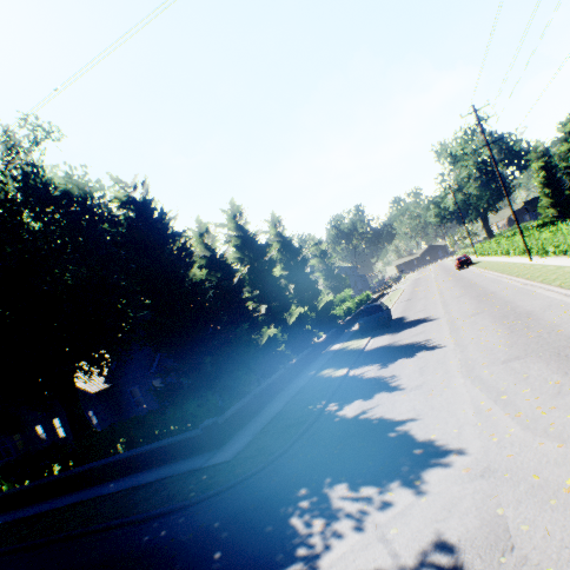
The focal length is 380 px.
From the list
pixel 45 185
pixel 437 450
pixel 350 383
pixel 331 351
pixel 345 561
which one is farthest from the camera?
pixel 331 351

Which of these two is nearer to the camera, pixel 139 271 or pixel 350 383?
pixel 350 383

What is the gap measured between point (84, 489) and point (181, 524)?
8569 millimetres

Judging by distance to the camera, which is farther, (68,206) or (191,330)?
(68,206)

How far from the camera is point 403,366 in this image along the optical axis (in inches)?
502

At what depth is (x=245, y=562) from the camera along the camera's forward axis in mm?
5451

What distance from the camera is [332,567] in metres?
4.54

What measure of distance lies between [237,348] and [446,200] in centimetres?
7616

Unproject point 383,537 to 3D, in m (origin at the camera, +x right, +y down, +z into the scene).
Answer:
(1.32, 3.40, 4.67)

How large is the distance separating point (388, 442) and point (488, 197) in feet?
245

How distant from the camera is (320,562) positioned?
4.73 m

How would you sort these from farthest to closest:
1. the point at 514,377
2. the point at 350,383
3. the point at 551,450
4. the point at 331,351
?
1. the point at 331,351
2. the point at 350,383
3. the point at 514,377
4. the point at 551,450

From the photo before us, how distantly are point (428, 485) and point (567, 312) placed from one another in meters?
9.07

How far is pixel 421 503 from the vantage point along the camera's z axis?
5.03m

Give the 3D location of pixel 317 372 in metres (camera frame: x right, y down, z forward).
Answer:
(1.59, 4.28, 17.67)

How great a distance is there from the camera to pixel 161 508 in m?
8.87

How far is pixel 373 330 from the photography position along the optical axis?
22.8m

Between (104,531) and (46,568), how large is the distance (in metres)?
1.23

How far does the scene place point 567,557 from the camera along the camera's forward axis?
326cm

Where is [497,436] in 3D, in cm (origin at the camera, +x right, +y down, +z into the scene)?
(360, 257, 588)

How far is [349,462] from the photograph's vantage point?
7.26 meters

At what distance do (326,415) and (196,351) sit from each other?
6.38 meters
